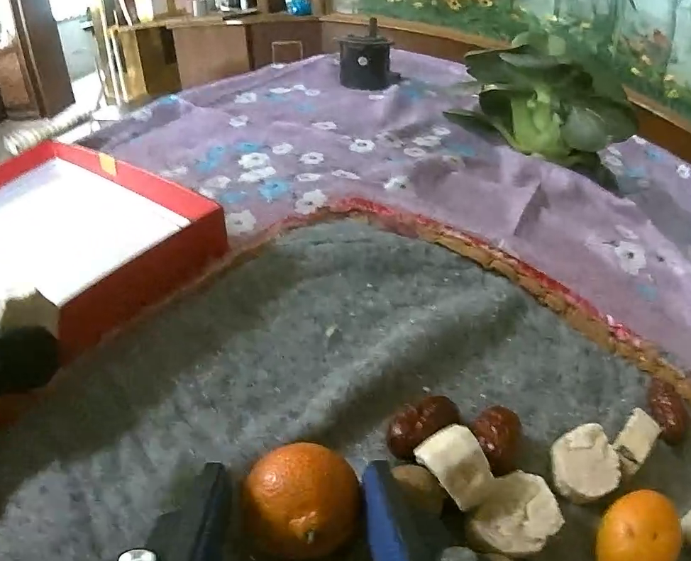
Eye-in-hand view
Input: If I'm looking through this camera, how far away is pixel (50, 66)?
A) 135.1 centimeters
B) 190.3 centimeters
C) 268.2 centimeters
Output: C
Input: From this vantage point, how far off is pixel (203, 487)?
A) 5.6 centimeters
B) 9.4 centimeters
C) 3.4 centimeters
D) 15.7 centimeters
Output: B
Input: Distance of pixel (101, 397) relative to pixel (615, 456)?
A) 39.4 centimeters
B) 78.5 centimeters
C) 19.8 centimeters
D) 9.9 centimeters
Output: C
Input: Compare pixel (400, 356) with pixel (615, 456): which one is closer to the camera?
A) pixel (400, 356)
B) pixel (615, 456)
Output: B
Input: Measure pixel (364, 496) to pixel (400, 356), straight line.
A) 3.1 centimeters
B) 6.7 centimeters
Output: B
Input: Guess how far pixel (203, 65) is from the lens.
A) 76.7 centimeters
B) 39.3 centimeters
C) 149.7 centimeters
D) 291.9 centimeters
Output: C
